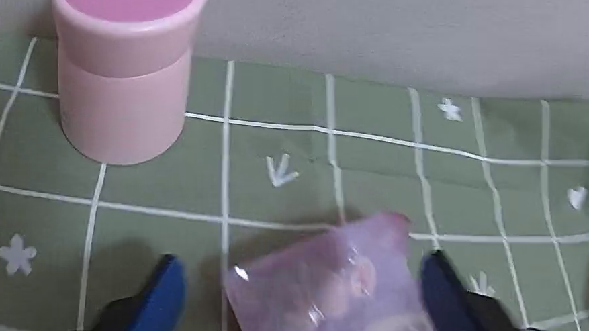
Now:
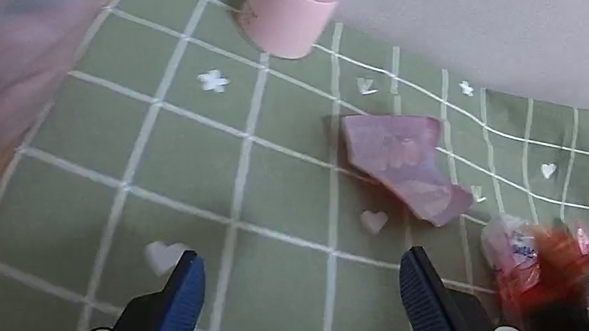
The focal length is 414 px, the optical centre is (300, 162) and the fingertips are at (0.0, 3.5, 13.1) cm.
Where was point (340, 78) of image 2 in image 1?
[232, 171]
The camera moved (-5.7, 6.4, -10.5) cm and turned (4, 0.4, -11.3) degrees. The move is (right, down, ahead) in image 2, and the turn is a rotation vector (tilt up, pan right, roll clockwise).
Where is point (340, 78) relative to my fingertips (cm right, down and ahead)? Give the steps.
Same point in image 1: (232, 171)
Lens distortion: small
Without the rotation = (232, 171) rotated by (-4, -0.4, 11.3) degrees = (226, 186)
Disparity in x = 226 - 340 = -114 px
Pixels from centre = 226 - 300 = -74 px
Depth = (focal length * move right - pixels from centre * move ahead) / disparity = (414 * (-5.7) - (-74) * (-10.5)) / (-114) = (-2359.8 - 777) / (-114) = -3136.8 / (-114) = 27.5 cm
Right of the camera = (x - centre x) * depth / focal length = (340 - 300) * 27.5 / 414 = 2.7 cm
Down from the camera = (y - centre y) * depth / focal length = (78 - 162) * 27.5 / 414 = -5.6 cm
Offset = (right, down, depth) - fingertips = (2.7, -5.6, 27.5) - (0.0, 3.5, 13.1) = (2.7, -9.1, 14.4) cm
Would closing now pinch that exact spot? no
